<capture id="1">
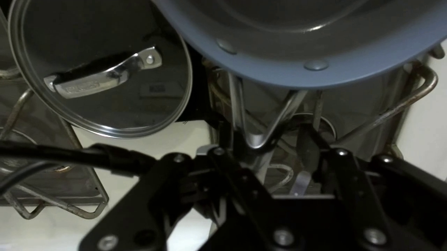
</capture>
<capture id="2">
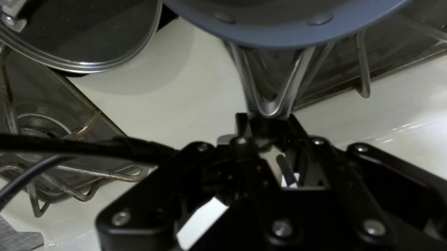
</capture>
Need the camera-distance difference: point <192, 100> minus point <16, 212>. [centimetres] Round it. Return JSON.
{"answer_cm": -13}
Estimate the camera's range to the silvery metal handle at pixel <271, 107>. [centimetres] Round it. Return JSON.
{"answer_cm": 16}
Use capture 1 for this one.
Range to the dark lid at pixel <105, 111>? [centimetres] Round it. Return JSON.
{"answer_cm": 29}
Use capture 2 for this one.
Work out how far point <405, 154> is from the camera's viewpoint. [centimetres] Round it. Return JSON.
{"answer_cm": 35}
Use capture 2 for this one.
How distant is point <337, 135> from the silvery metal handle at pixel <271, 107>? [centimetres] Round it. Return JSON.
{"answer_cm": 21}
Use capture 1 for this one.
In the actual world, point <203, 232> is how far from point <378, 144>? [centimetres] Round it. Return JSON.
{"answer_cm": 29}
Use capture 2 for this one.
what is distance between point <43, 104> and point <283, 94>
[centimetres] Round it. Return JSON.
{"answer_cm": 29}
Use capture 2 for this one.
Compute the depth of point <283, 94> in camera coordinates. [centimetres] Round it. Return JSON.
{"answer_cm": 15}
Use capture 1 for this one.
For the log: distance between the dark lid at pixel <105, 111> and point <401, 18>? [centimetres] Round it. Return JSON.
{"answer_cm": 28}
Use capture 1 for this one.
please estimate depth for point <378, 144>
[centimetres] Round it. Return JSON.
{"answer_cm": 30}
